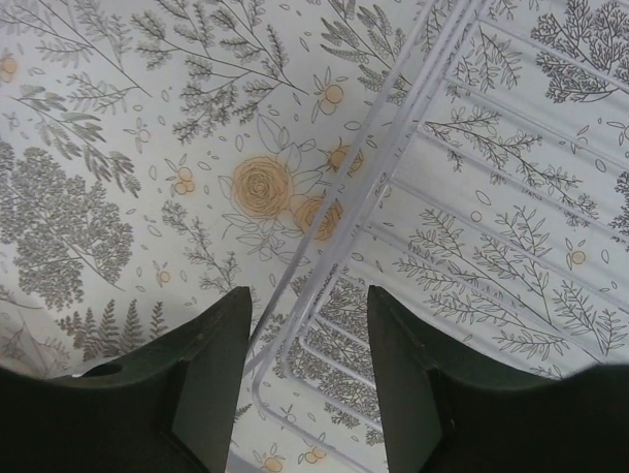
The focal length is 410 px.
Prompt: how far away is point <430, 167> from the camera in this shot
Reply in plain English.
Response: Point <430, 167> lies at roughly 237 millimeters from the camera.

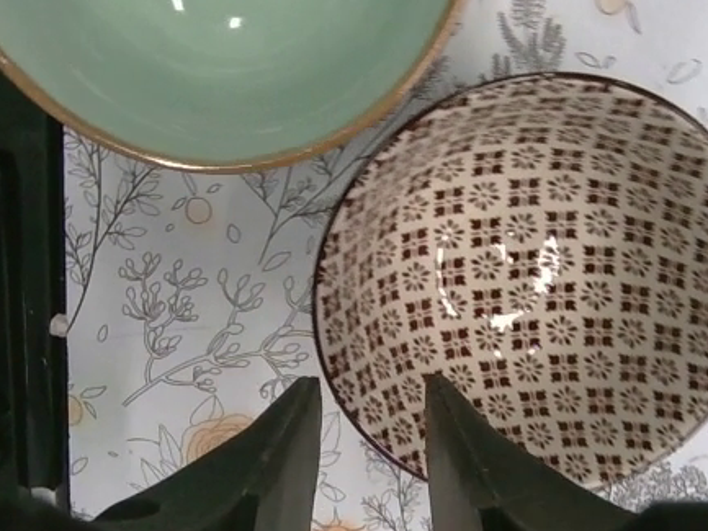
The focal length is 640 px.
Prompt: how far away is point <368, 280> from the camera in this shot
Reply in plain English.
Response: Point <368, 280> lies at roughly 192 millimeters from the camera.

